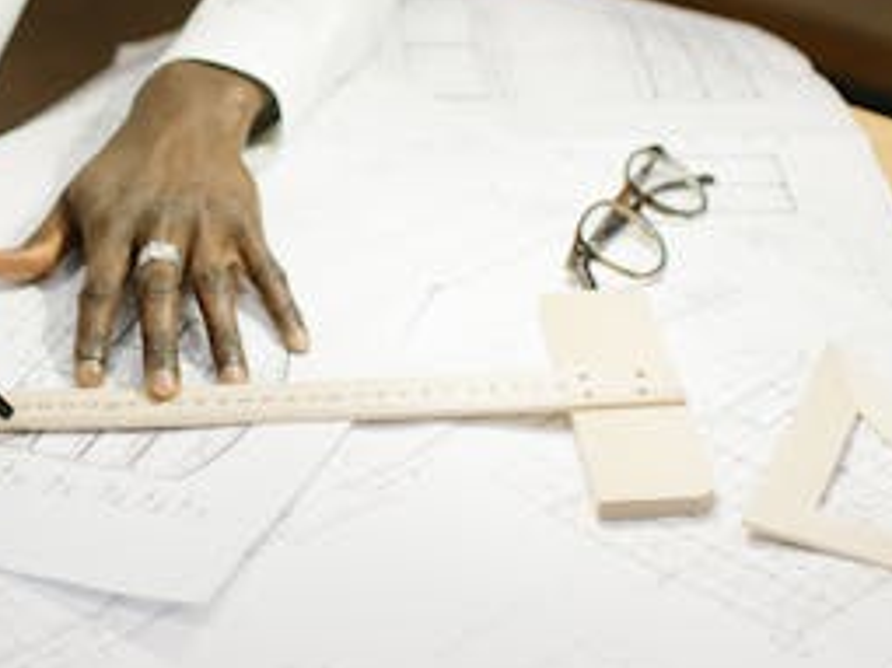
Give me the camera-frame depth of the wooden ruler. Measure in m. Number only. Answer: 1.34
